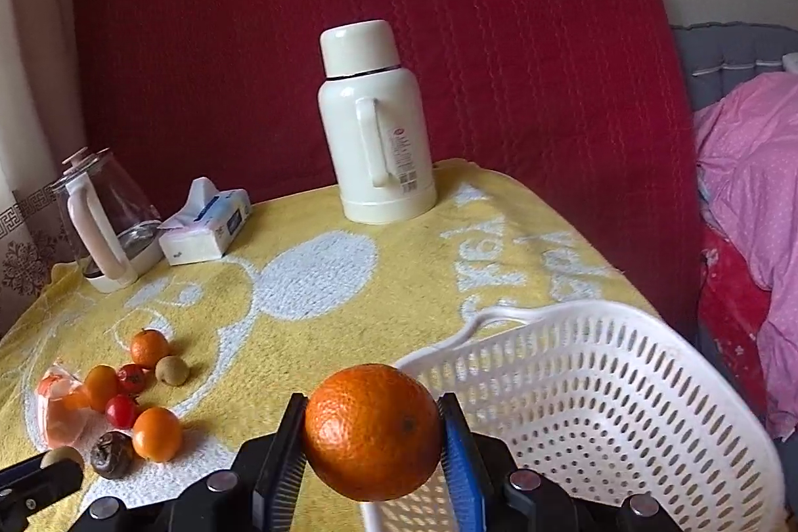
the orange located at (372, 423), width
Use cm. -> 3.6 centimeters
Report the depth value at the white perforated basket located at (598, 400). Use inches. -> 8.1 inches
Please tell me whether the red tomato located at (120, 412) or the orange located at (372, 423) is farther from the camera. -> the red tomato
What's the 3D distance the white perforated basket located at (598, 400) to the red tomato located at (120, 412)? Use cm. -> 34.9 centimeters
